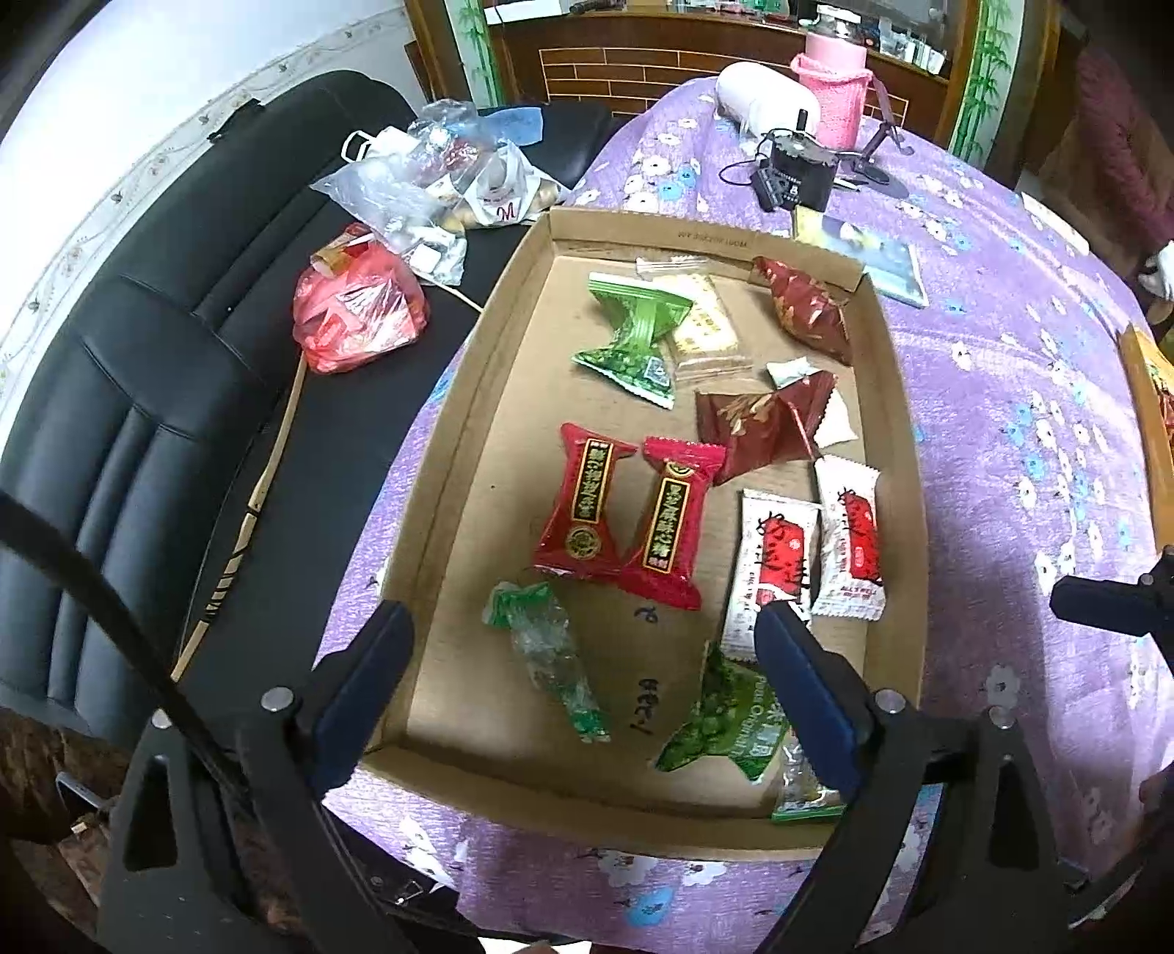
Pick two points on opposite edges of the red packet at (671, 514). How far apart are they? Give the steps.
Physical size ≈ 6.8 cm
Edge pixels: (657, 601), (684, 441)
Apparent size = √((684 - 657)² + (601 - 441)²) = 162 px
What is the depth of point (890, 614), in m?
0.158
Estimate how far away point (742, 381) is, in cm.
22.2
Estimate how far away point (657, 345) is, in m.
0.220
